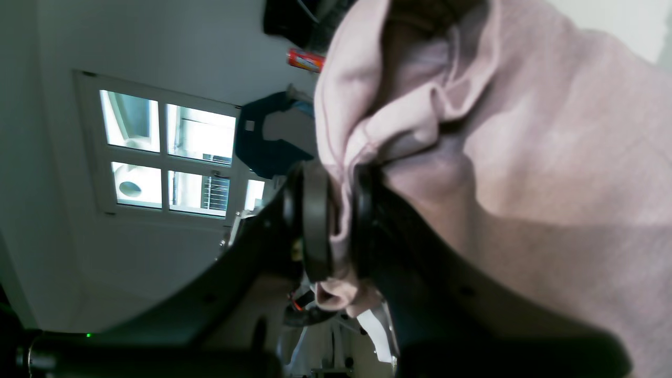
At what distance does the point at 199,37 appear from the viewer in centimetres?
178.9

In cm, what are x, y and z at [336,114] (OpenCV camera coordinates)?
(0.0, -2.6, 10.1)

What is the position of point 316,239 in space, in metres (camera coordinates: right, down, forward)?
(-0.006, 0.015, 0.087)

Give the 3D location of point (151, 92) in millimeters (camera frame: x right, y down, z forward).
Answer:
(-1242, -653, 1921)

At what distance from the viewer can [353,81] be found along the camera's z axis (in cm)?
9.9

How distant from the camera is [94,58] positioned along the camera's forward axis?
1.776 metres

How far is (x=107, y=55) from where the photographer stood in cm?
177.7

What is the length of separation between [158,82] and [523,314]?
2328 mm

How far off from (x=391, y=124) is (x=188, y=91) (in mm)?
2214

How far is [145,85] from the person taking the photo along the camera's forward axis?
6.221 feet

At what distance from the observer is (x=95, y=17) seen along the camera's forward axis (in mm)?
1671

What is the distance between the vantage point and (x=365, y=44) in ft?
0.319

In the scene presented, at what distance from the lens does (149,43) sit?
1770 mm

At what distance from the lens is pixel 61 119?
1945 millimetres

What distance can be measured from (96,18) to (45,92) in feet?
2.083

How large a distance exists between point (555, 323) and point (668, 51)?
180 millimetres
